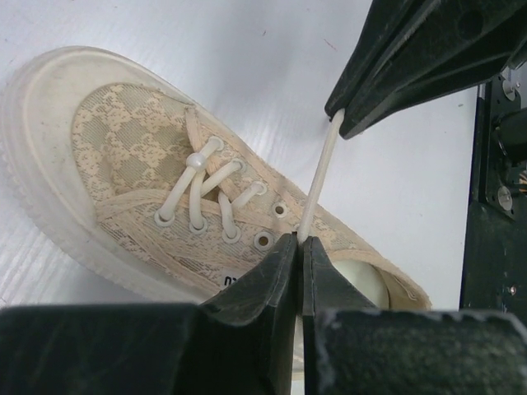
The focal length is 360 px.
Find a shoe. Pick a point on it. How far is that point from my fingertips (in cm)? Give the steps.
Where the fingertips would meet: at (303, 241), depth ≈ 14.9 cm
Shoe: at (154, 197), depth ≈ 16.3 cm
Ahead = object depth - fingertip depth = 16.3 - 14.9 = 1.4 cm
Right of the fingertips ≈ -6.9 cm
Down from the fingertips ≈ -1.9 cm
Distance = √(ahead² + right² + down²) = √(1.4² + (-6.9)² + (-1.9)²) = 7.3 cm
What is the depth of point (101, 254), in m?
0.161
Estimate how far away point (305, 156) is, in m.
0.276
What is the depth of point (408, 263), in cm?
31.8
